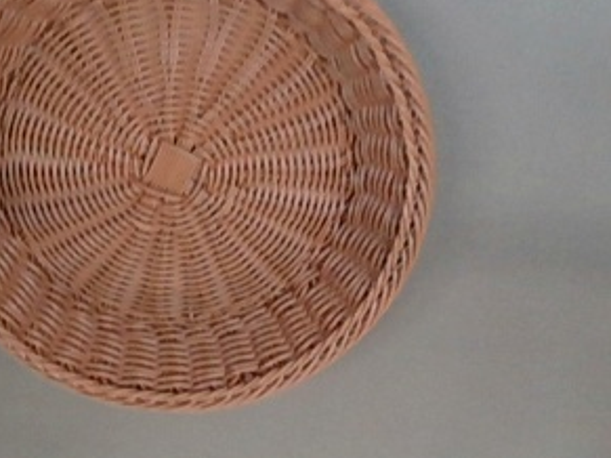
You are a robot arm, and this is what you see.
What's the z-distance of the spot at (334, 248) from the camera (centimeters)? -> 51.6 cm
Find the depth of the spot at (525, 192). I need it in centimeters. -> 53.7 cm
Estimate depth: the spot at (288, 293). I need it in centimeters. -> 52.6 cm
How far do you reckon the spot at (288, 293) is from the spot at (525, 192) (centimeters)? -> 16.2 cm
